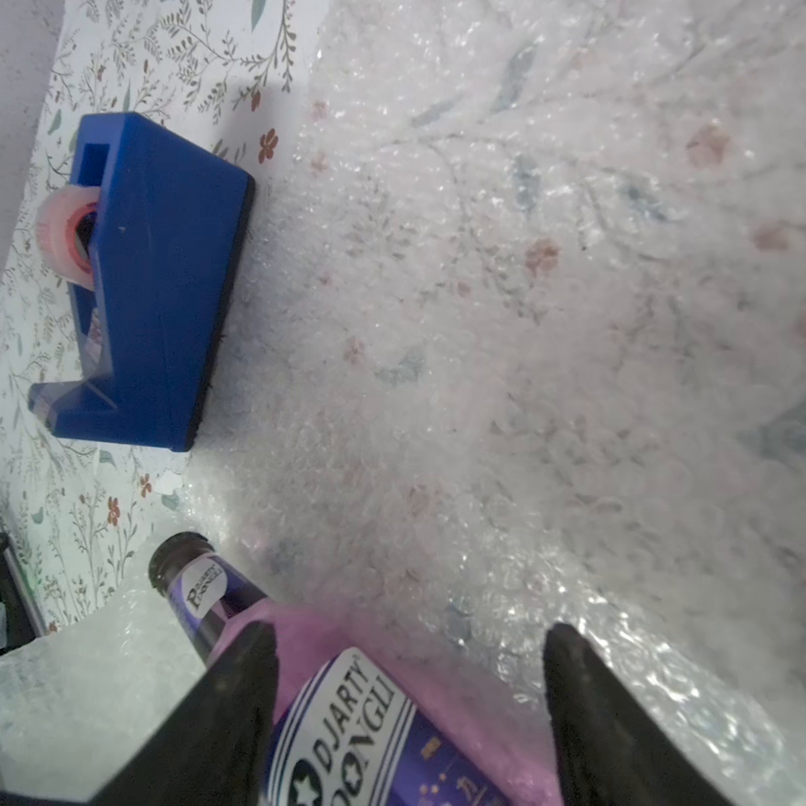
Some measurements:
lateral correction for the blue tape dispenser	left
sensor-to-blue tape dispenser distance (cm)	22.1
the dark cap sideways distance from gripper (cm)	10.3 left
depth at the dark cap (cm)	19.8
